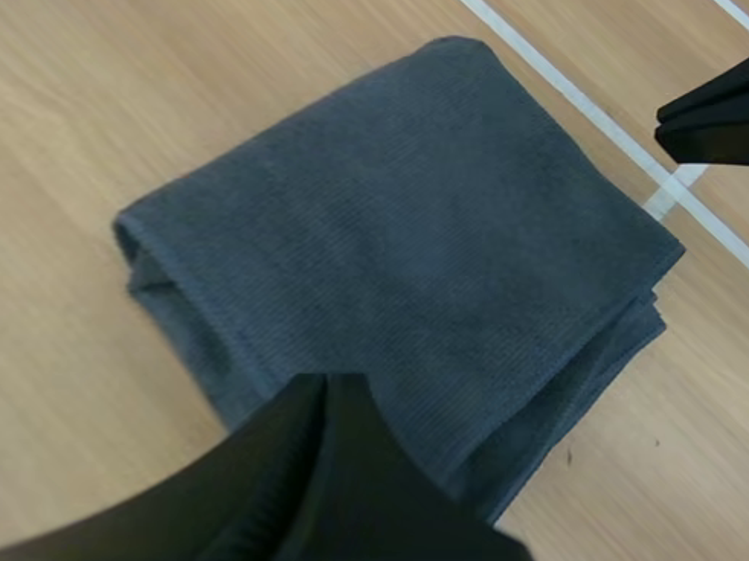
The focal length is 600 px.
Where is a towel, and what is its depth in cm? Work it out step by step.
Location: (400, 223)
Endpoints: (258, 136), (558, 441)
Span in the image = √((558 − 258)² + (441 − 136)²) = 428 px
True span ≈ 18.7 cm
Depth = focal length × true span / span in the image = 600 × 18.7 / 428 = 26.2 cm
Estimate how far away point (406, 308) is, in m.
0.249
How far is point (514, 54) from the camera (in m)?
0.372
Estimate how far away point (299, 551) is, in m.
0.054
